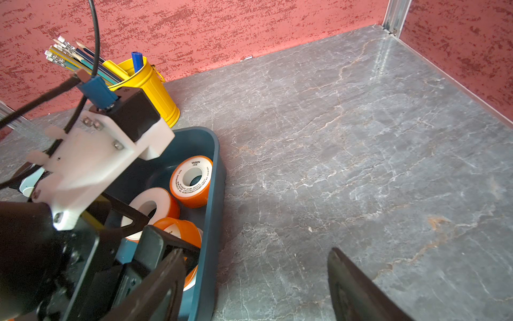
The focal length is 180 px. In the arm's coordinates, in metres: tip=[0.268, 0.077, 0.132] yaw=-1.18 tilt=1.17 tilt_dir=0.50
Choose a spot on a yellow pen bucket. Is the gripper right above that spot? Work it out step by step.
Yellow pen bucket: pixel (155, 92)
Where the gripper would land: (282, 288)
Offset right in the image ≈ -0.205 m
Offset up in the image ≈ 0.285 m
Image right, in the arm's axes = (cos(yaw), sin(yaw)) = (cos(-1.18), sin(-1.18)) = (0.381, -0.925)
Image up, in the arm's axes = (-sin(yaw), cos(yaw)) = (0.925, 0.381)
Move = offset right · image right + offset up · image up = -0.205 · (0.381, -0.925) + 0.285 · (0.925, 0.381) = (0.186, 0.298) m
Goal = tip + move = (0.268, 0.077) + (0.186, 0.298) = (0.454, 0.375) m
Distance to move = √(0.186² + 0.298²) = 0.351 m
Lined up (within 0.02 m)? 0.351 ≥ 0.02, so no
